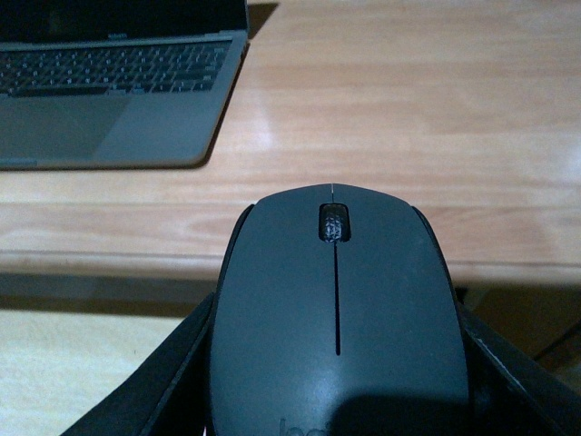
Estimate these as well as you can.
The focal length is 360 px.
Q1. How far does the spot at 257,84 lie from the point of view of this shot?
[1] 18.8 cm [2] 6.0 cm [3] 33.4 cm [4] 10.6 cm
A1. [3] 33.4 cm

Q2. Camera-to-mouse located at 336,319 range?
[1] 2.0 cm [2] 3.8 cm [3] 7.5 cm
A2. [3] 7.5 cm

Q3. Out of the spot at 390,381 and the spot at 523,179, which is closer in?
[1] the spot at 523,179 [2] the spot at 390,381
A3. [2] the spot at 390,381

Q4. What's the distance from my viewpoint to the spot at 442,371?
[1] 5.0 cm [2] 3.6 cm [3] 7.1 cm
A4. [3] 7.1 cm

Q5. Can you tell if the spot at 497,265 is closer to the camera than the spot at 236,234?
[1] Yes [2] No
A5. [2] No

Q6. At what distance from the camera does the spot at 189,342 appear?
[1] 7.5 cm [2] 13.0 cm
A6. [1] 7.5 cm

